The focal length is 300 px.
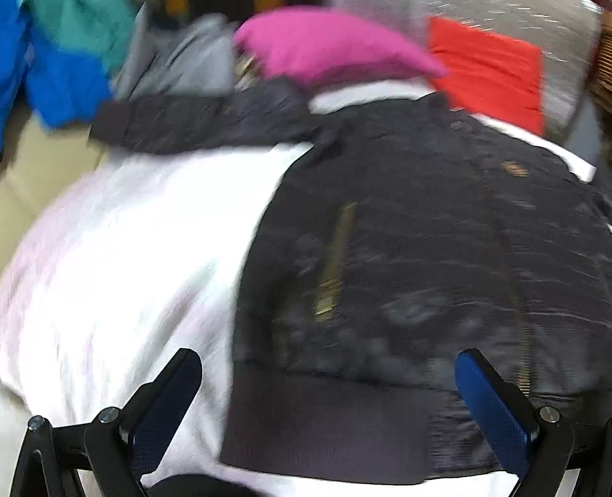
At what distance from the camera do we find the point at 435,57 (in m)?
0.68

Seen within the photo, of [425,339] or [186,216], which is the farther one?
[186,216]

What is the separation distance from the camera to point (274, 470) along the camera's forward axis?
13.5 centimetres

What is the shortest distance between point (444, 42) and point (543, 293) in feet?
2.75

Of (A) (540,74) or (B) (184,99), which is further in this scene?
(A) (540,74)

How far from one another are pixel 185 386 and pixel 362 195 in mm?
229

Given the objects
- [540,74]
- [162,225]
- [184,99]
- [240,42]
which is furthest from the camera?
[540,74]

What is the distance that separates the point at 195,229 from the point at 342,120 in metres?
0.25

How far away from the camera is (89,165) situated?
1.433 ft

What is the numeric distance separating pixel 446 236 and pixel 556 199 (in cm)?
23.1

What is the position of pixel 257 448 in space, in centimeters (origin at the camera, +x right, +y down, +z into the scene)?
(-3.0, 11.4, 14.3)

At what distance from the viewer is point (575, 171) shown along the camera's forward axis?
1.456 feet

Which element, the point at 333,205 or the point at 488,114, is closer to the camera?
the point at 333,205

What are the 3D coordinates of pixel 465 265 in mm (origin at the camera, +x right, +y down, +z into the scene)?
(133, 13, 225)

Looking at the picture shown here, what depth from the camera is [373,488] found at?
142 mm

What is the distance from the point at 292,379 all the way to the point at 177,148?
0.33 metres

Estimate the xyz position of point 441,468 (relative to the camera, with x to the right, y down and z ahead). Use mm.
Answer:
(81, 133, 131)

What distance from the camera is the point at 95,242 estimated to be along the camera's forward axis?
294 mm

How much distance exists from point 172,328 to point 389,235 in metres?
0.19

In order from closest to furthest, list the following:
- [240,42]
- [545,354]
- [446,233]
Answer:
[545,354]
[446,233]
[240,42]

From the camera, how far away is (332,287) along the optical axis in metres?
0.21

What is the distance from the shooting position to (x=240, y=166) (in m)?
0.36

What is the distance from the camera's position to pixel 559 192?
312 mm
